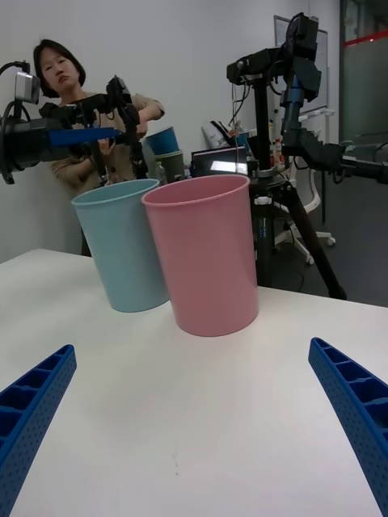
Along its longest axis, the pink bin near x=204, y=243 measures 26.7cm.
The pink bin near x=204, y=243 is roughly 14.0cm across.
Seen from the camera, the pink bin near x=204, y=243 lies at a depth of 42.8cm.
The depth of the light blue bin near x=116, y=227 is 52.8cm.
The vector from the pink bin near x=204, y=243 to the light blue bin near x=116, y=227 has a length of 17.5cm.
